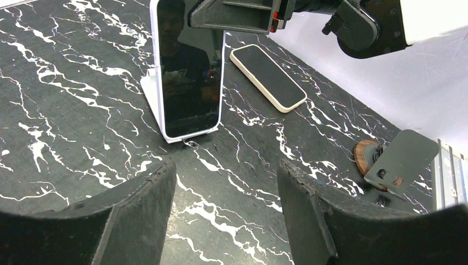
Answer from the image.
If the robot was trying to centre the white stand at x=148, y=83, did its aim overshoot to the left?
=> no
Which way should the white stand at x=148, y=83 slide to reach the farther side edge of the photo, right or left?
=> right
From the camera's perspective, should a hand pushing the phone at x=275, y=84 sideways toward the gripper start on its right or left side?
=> right
